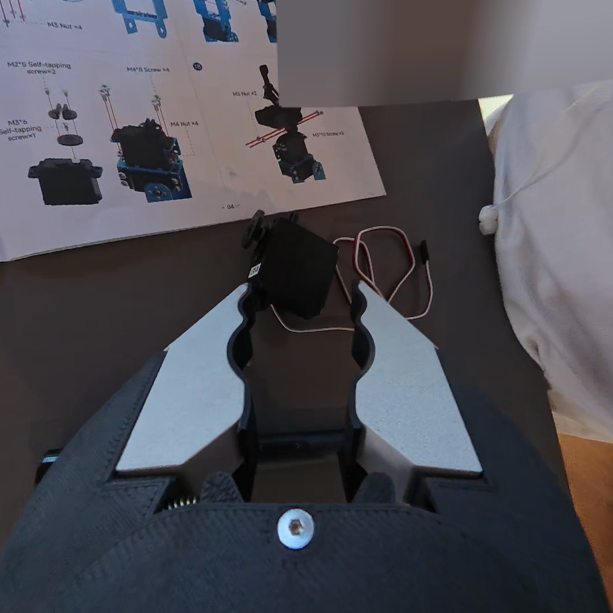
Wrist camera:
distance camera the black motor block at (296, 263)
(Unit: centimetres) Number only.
15.8
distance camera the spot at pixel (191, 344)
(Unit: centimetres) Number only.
9.5
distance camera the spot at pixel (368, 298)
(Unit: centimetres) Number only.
11.8
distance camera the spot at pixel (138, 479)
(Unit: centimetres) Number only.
6.1
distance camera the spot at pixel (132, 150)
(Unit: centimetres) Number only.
16.4
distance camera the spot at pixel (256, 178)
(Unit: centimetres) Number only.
18.4
